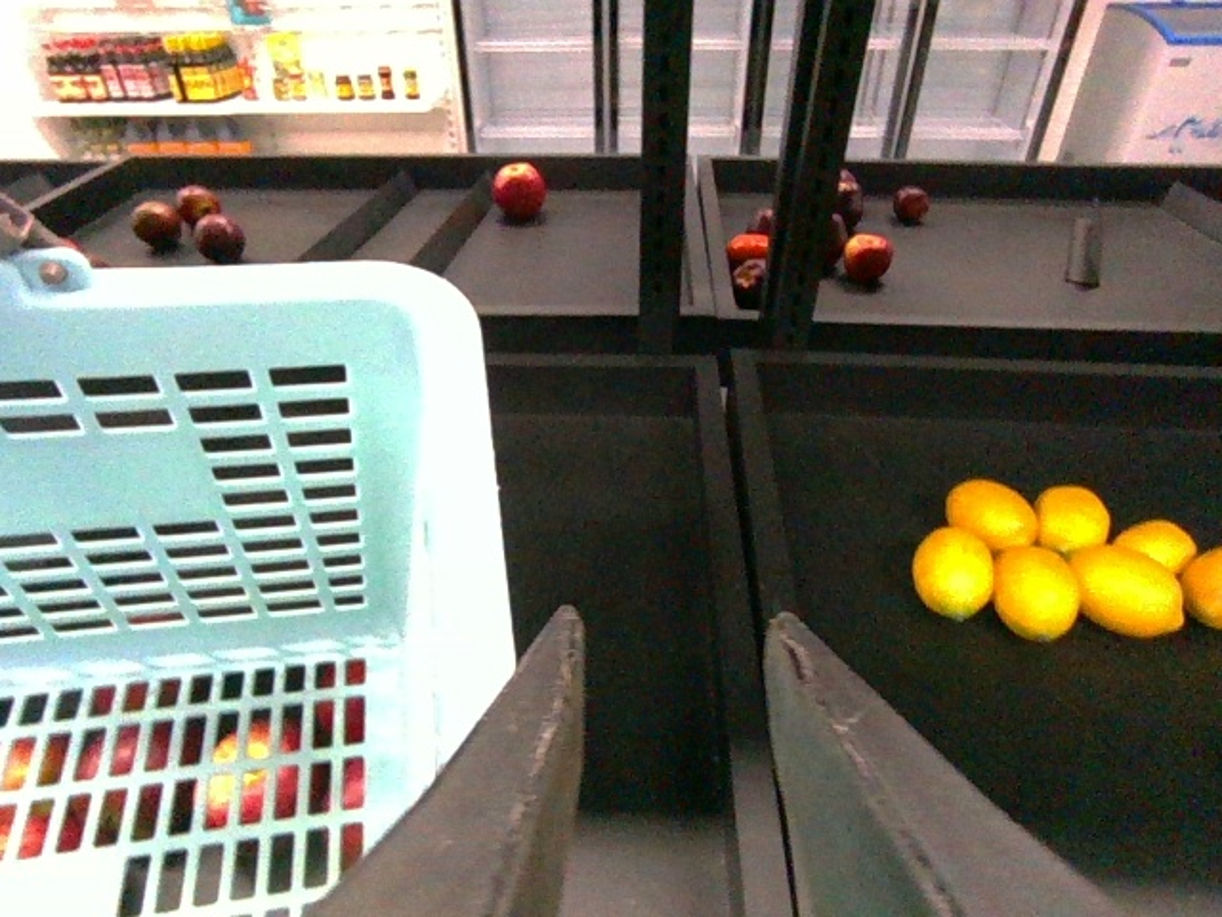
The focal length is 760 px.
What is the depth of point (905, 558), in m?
0.702
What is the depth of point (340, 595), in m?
0.357
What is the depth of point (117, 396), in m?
0.259
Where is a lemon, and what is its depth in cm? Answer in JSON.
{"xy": [951, 562], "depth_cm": 64.4}
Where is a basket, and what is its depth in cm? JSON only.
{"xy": [256, 629], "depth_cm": 36.2}
